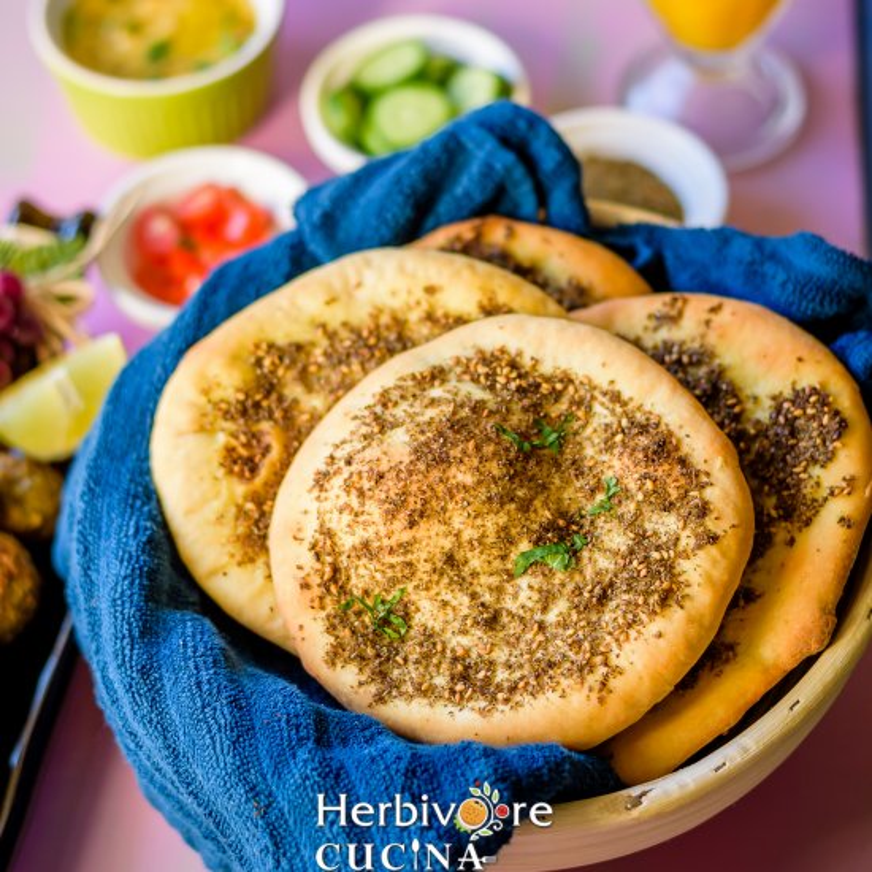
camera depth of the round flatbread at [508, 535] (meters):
0.540
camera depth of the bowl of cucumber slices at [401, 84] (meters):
0.775
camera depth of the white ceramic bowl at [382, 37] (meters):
0.789
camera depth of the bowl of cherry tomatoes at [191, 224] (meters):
0.749
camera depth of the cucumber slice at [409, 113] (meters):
0.762
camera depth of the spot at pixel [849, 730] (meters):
0.614
